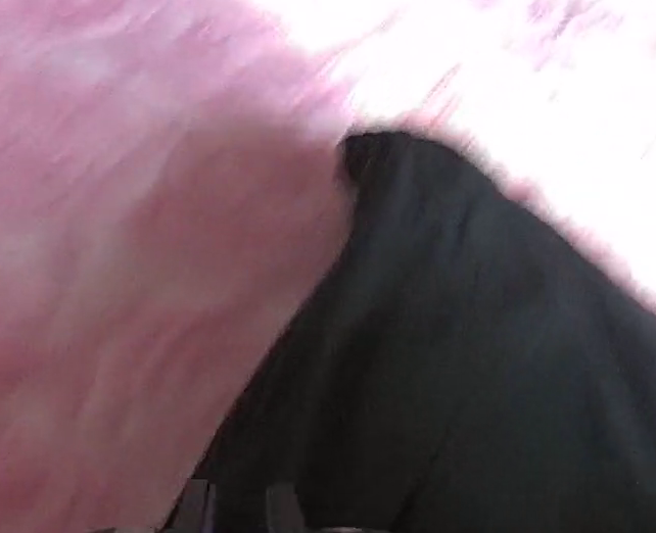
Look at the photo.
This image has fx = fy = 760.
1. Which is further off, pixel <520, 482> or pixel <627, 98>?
Pixel <627, 98>.
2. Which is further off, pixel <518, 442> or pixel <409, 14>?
Pixel <409, 14>.
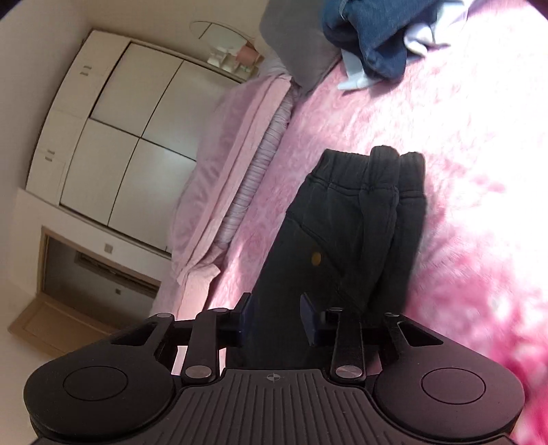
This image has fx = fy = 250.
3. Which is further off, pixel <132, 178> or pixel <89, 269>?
Pixel <89, 269>.
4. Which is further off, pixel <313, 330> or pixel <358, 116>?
Pixel <358, 116>.
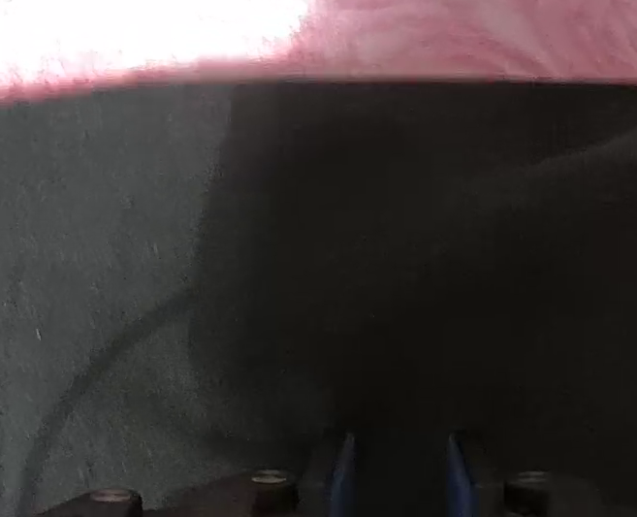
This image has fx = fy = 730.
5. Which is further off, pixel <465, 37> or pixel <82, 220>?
Pixel <465, 37>.
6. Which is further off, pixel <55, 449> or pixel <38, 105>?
Pixel <38, 105>.
